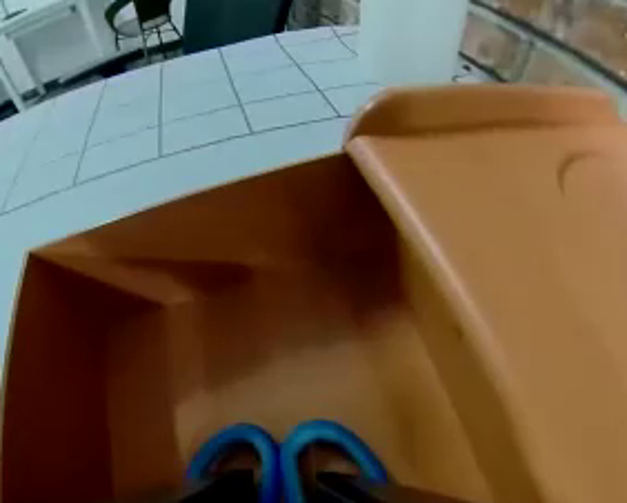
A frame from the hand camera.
> Say which is more distant from the camera: the point at column 227, row 110 or the box floor at pixel column 127, row 383. Answer in a sentence.
The point at column 227, row 110 is the more distant one.
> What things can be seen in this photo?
An orange plastic bin, blue scissor-like handles, a white surface with dark grid lines, a chair and part of a brick wall are in view.
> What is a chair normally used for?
Sitting on
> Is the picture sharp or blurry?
Somewhat blurry
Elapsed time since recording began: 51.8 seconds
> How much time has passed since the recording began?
51.8 seconds
